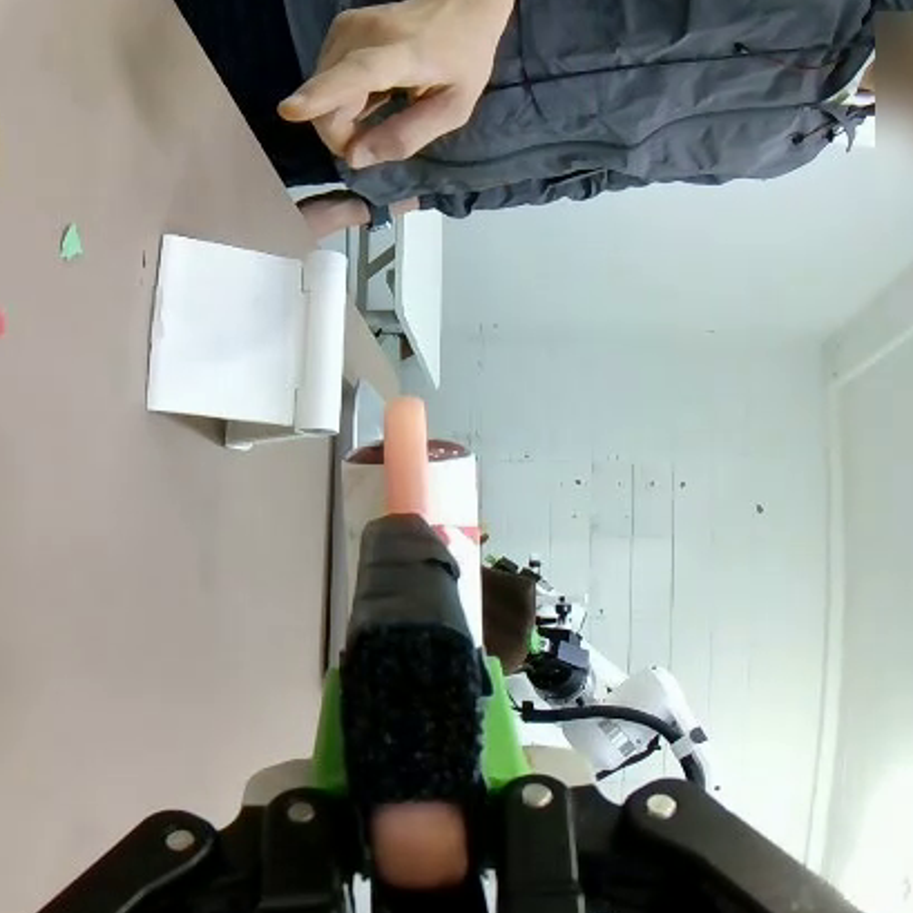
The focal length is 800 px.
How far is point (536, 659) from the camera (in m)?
1.086
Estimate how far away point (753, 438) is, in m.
4.236
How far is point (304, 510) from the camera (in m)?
0.752
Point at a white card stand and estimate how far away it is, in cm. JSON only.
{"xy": [246, 340], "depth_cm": 45.1}
